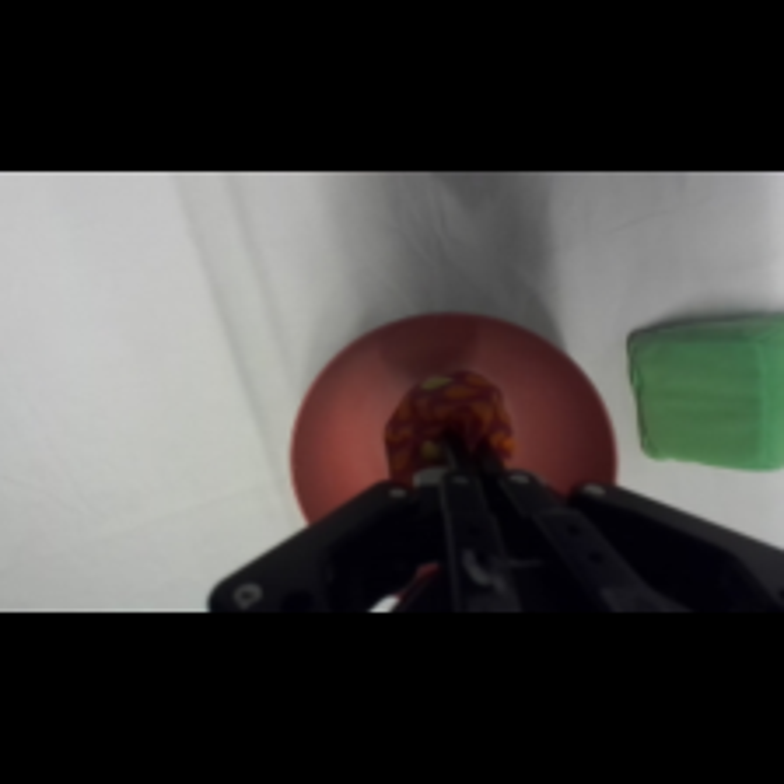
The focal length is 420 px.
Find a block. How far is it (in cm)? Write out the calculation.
Location: (708, 390)
Opposite edges: (705, 316), (705, 463)
Span in the image = 463 - 316 = 147 px
Real span: about 8.3 cm
Distance = focal length * real span / span in the image = 420 * 8.3 / 147 = 23.7 cm
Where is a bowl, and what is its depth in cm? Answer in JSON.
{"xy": [351, 439], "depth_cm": 28.3}
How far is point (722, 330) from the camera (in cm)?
22.3
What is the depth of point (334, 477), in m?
0.270
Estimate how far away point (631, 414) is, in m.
0.267
